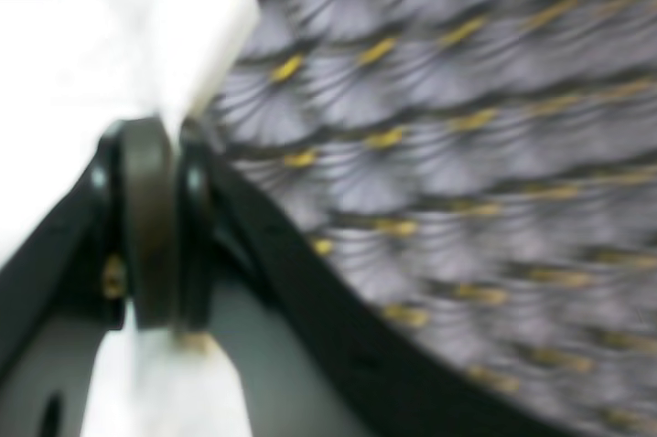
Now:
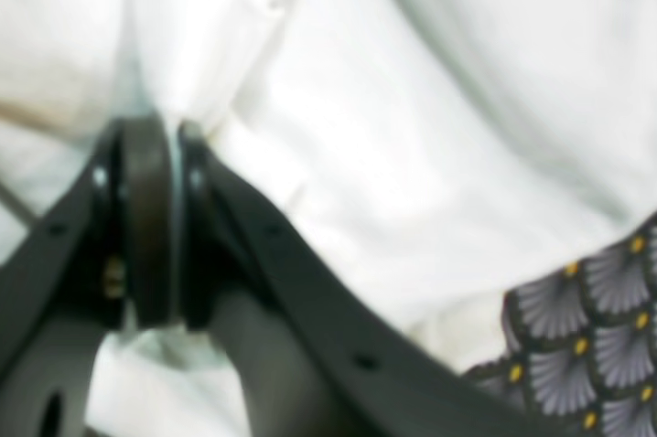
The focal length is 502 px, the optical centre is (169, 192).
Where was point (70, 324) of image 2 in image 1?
on the gripper
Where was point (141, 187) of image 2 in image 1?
moved
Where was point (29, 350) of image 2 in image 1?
on the gripper
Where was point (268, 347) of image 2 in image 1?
on the gripper
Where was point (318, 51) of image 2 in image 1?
out of view
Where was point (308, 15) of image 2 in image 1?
out of view
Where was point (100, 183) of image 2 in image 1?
on the gripper
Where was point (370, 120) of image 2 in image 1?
out of view
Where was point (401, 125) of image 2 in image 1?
out of view
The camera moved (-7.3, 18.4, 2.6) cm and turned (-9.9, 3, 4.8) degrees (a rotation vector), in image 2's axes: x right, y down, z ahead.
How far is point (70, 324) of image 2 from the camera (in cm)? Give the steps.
In image 1: it moves with the camera, so can't triangulate
Depth by eye ≈ 7.8 cm
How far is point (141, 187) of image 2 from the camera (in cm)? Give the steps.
In image 1: it moved, so can't triangulate
Depth by eye ≈ 9.4 cm
